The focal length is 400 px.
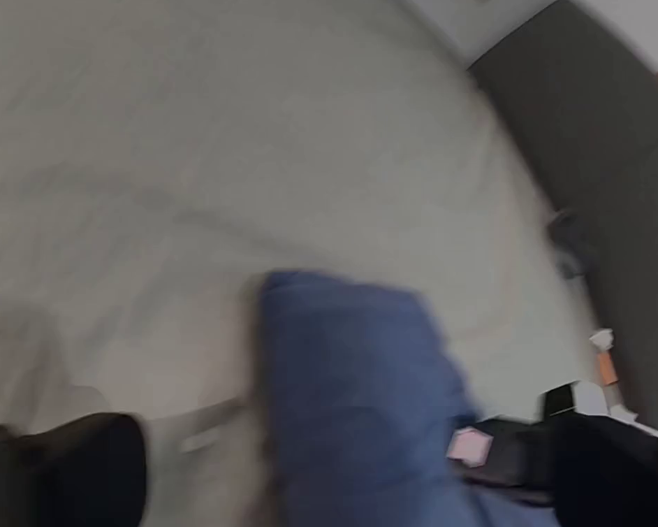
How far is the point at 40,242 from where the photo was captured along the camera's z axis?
0.136 meters

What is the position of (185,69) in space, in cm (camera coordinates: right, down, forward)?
(-10.0, -13.0, 23.9)

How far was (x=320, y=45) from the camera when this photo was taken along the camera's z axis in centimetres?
40.9

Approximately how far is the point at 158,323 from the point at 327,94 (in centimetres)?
28.6

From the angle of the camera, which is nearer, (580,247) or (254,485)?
(254,485)

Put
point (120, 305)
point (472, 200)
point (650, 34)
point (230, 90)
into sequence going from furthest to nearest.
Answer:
point (650, 34), point (472, 200), point (230, 90), point (120, 305)

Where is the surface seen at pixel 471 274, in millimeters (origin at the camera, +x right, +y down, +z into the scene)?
(147, 13, 397)

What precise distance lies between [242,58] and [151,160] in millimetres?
150

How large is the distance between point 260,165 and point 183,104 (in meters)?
0.064

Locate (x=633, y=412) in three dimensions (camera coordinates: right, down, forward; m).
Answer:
(0.629, 0.330, 0.638)

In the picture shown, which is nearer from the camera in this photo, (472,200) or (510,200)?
(472,200)

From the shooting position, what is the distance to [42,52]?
0.162 metres

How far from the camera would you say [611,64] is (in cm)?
85.2

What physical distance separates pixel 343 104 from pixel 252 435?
319 mm

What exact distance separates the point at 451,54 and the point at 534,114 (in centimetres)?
32.9

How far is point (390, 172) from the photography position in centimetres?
37.5

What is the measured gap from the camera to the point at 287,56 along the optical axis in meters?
0.342

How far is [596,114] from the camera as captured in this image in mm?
869

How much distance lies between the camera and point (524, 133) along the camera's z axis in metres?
1.048

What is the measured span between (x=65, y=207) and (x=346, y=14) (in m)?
0.550

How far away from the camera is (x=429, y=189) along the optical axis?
16.69 inches

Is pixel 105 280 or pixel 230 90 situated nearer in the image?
pixel 105 280

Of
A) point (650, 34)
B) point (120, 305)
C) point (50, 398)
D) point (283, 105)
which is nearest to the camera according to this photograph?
point (50, 398)
